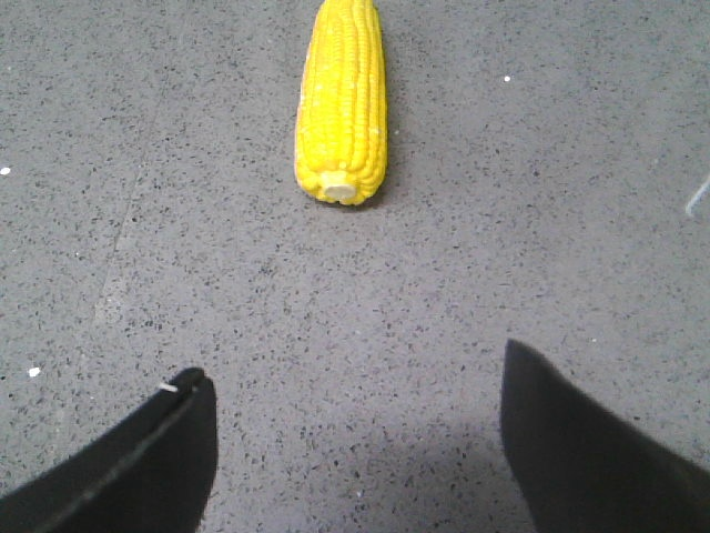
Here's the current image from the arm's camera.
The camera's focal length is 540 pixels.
I need to know: is the spot at pixel (631, 82) over 80 cm from the camera? Return JSON.
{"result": false}

How far back from the lens is the spot at pixel (186, 423) (centimetres)? Return JSON.
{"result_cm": 10}

Could you figure out which of the spot at pixel (469, 252) and the spot at pixel (221, 510) is farther away? Return JSON.
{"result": "spot at pixel (469, 252)"}

is the spot at pixel (472, 370) closer than 60 cm to the camera
Return JSON.
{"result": true}

From the spot at pixel (221, 510), how far is the spot at pixel (43, 91) (centimetres)? Return JSON.
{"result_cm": 29}

